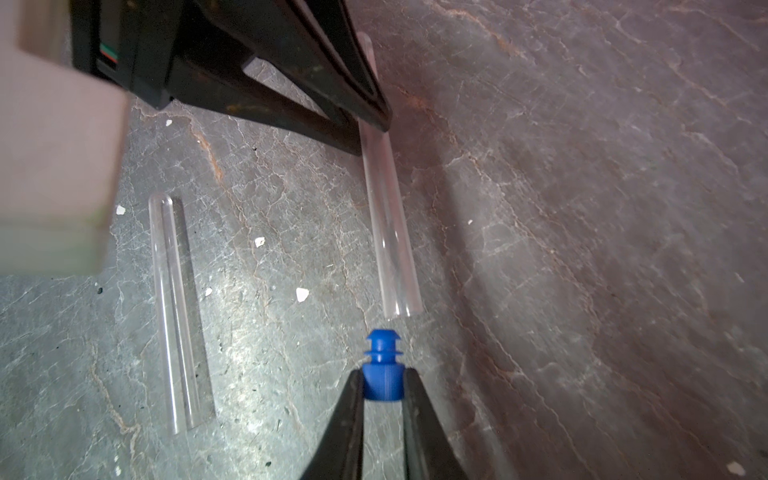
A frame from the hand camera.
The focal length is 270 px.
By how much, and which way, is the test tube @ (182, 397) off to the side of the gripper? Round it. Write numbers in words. Twelve centimetres to the left.
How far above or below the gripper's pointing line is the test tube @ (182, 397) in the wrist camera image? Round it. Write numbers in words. Six centimetres down.
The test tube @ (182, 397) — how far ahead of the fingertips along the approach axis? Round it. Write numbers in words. Four centimetres.
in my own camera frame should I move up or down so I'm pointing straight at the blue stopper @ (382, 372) Up.
